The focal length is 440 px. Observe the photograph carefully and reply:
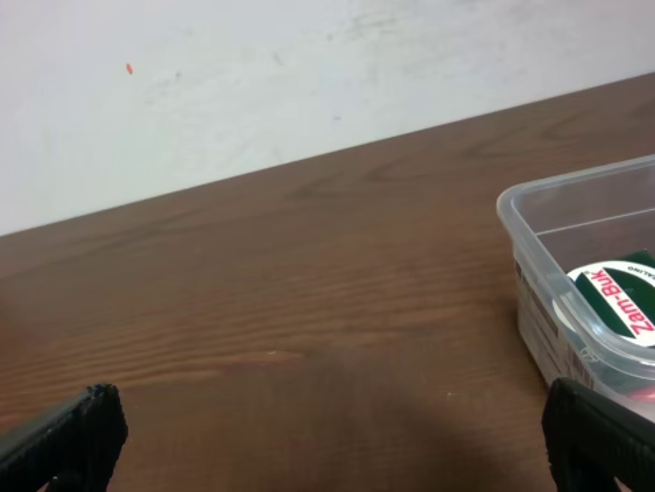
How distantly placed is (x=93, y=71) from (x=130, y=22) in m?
0.077

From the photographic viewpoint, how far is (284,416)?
0.284 m

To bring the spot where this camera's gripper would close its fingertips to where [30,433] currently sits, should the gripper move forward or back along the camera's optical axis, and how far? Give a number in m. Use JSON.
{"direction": "back", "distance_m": 0.019}

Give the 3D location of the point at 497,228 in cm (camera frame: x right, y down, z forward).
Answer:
(14.9, -1.5, 39.0)

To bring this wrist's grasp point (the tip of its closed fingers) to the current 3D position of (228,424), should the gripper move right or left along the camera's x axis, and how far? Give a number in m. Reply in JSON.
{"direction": "left", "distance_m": 0.063}

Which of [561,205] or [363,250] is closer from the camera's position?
[561,205]

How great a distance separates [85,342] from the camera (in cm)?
39.4

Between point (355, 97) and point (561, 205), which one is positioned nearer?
point (561, 205)

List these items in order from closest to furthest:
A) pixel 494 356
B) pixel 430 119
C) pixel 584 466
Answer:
pixel 584 466 → pixel 494 356 → pixel 430 119

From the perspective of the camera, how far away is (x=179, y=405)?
311mm

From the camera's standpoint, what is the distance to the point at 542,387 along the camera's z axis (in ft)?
0.851

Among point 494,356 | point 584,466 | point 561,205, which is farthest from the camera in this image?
point 494,356

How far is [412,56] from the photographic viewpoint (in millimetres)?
539

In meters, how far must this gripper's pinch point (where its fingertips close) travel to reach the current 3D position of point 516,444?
0.189

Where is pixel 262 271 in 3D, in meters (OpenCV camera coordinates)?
(-0.061, 0.024, 0.419)

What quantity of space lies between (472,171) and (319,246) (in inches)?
7.39

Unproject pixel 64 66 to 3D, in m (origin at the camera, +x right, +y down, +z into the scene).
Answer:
(-0.313, -0.214, 0.520)

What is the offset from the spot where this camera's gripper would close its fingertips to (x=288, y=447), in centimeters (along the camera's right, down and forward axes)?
(-2.1, 8.7, 17.0)

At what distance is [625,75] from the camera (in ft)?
1.866

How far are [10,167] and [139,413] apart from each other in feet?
1.496

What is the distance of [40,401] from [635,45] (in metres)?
0.742

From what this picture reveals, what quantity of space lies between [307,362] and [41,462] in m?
0.248

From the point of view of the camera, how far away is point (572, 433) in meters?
0.079

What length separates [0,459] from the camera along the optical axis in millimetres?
69

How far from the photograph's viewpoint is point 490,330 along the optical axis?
30.3 centimetres

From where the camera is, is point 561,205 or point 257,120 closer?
point 561,205

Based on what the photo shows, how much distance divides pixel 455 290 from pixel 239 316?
0.583 ft
